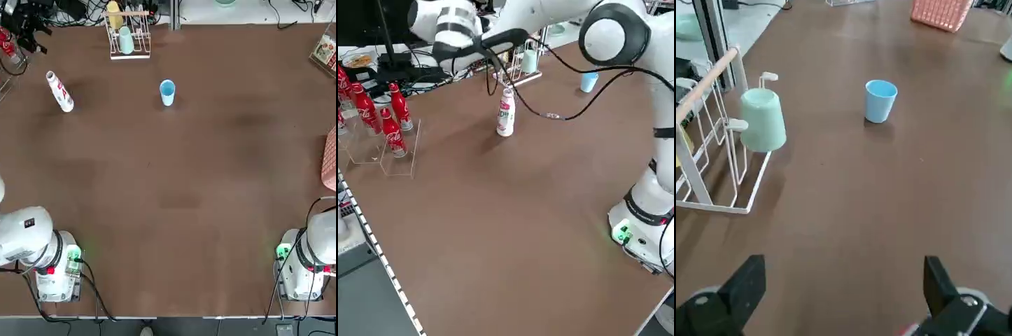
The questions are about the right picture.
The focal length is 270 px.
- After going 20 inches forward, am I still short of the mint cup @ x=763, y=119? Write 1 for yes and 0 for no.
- 0
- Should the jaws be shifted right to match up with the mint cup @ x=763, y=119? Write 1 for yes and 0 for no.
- 0
